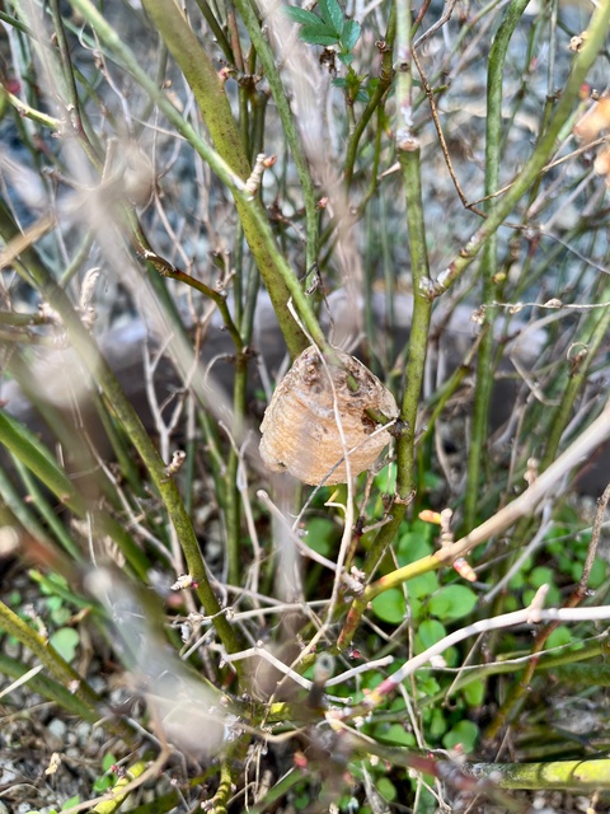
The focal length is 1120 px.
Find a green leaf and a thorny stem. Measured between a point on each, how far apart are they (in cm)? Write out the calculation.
Green leaf: at (453, 602), depth ≈ 31.4 cm
Thorny stem: at (374, 98), depth ≈ 26.0 cm
Offset in the image plane ≈ 12.9 cm
Depth offset = 31.4 - 26.0 = 5.4 cm
Total distance = sqrt(offset in the image plane^2 + depth offset^2) = sqrt(12.9^2 + 5.4^2) = 14.0 cm
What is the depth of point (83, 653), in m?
0.364
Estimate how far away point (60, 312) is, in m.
0.252
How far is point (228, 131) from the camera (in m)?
0.237
